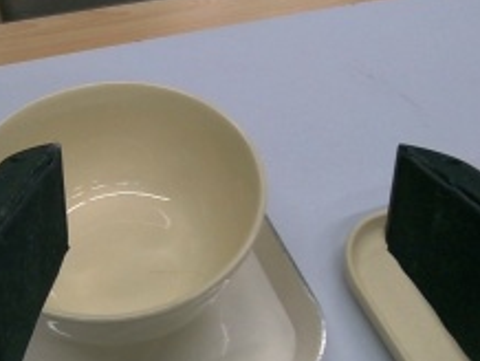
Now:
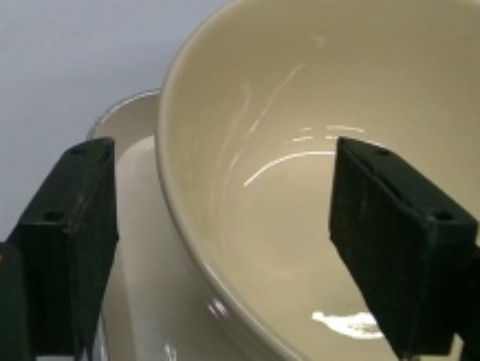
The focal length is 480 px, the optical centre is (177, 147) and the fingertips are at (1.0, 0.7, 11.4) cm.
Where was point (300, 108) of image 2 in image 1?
[90, 167]
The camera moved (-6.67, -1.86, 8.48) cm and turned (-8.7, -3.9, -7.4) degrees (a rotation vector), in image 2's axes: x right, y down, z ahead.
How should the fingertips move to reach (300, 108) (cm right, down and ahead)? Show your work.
Match in image 1: (90, 167)
Lens distortion: small
With the camera's turn undone = (90, 167) rotated by (8.7, 3.9, 7.4) degrees = (126, 85)
Disparity in x = 126 - 300 = -174 px
Pixels from centre = 126 - 177 = -51 px
Depth = (focal length · move right - pixels from centre · move ahead) / disparity = (480 · (-6.67) - (-51) · 8.48) / (-174) = (-3201.6 - (-432.48)) / (-174) = -2769.12 / (-174) = 15.9 cm
Right of the camera = (x - centre x) · depth / focal length = (300 - 177) · 15.9 / 480 = 4.1 cm
Down from the camera = (y - centre y) · depth / focal length = (108 - 147) · 15.9 / 480 = -1.3 cm
Offset = (right, down, depth) - fingertips = (4.1, -1.3, 15.9) - (1.0, 0.7, 11.4) = (3.1, -2.0, 4.5) cm
Between the fingers? no
